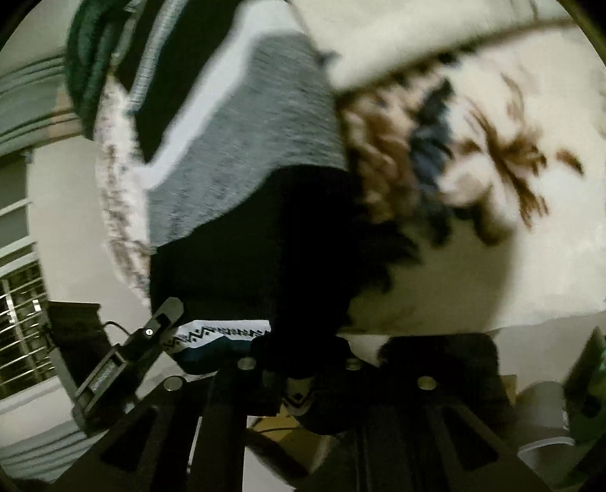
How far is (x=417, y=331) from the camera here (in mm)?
100

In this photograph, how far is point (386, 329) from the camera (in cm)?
11.0

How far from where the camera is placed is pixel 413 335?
0.10 meters

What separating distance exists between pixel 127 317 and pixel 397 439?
3.992 feet

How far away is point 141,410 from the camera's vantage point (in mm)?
51

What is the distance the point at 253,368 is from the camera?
0.09 meters

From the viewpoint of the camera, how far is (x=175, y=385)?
2.62 inches

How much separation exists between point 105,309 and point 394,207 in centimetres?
122.3

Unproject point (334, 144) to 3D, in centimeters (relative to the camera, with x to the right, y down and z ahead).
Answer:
(1.3, -4.2, 9.2)

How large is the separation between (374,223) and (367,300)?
39mm

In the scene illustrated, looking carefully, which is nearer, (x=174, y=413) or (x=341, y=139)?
(x=174, y=413)

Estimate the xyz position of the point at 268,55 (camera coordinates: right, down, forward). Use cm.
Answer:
(-1.4, -8.2, 7.9)

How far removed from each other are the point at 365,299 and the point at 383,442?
74 mm

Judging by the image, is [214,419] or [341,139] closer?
[214,419]

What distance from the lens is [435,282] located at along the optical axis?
0.293 ft

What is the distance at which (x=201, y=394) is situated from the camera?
0.220ft
